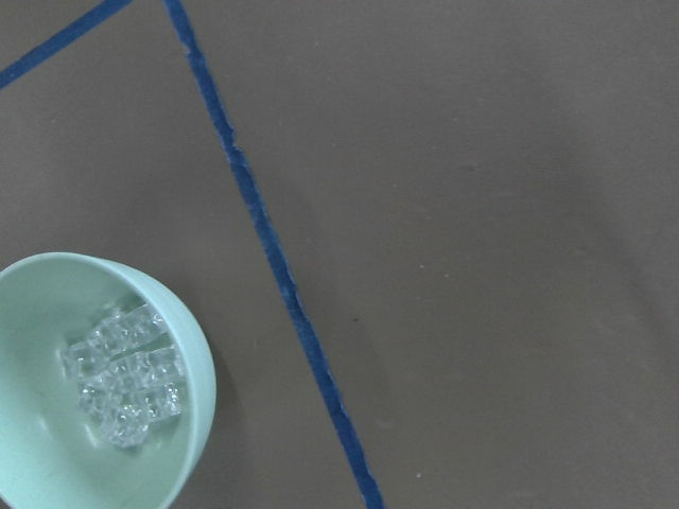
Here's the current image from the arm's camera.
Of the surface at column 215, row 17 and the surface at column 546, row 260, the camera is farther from the surface at column 215, row 17.
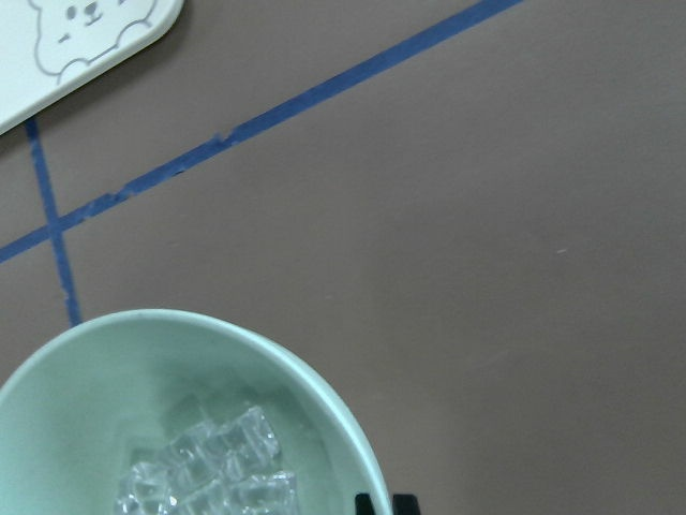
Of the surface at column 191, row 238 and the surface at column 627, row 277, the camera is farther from the surface at column 191, row 238.
